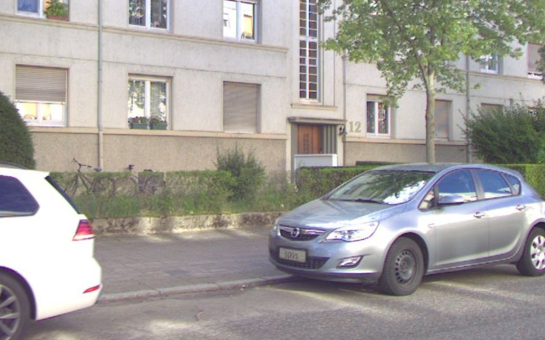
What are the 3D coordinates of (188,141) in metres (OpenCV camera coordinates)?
(-2.78, -0.89, 20.73)

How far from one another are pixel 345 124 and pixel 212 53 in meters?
6.58

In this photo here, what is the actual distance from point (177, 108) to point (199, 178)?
7.82 meters

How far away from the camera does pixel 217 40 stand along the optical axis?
21.3 meters

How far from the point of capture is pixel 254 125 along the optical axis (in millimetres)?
22564

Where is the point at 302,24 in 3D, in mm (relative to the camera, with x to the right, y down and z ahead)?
(1097, -5295, 24363)

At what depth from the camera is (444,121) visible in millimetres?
29110

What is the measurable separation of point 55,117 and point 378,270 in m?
13.2

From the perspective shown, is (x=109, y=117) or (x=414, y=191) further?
(x=109, y=117)

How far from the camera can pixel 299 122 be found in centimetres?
2452

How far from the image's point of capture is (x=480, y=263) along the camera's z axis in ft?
31.9

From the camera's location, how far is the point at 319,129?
2488cm

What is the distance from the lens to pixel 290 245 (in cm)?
748

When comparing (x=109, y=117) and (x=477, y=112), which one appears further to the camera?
(x=477, y=112)

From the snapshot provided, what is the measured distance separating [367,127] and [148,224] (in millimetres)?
15901

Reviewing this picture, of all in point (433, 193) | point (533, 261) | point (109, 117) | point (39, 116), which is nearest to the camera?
point (433, 193)

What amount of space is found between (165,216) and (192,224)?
0.56 meters

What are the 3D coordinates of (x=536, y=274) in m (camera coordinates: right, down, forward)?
(3.21, 1.23, 8.52)

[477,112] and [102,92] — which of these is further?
[477,112]

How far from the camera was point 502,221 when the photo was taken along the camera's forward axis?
29.0 feet

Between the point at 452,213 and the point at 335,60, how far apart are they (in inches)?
688

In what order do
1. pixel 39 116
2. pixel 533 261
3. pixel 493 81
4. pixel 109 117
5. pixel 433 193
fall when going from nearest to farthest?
1. pixel 433 193
2. pixel 533 261
3. pixel 39 116
4. pixel 109 117
5. pixel 493 81

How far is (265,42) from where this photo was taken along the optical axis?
2261cm
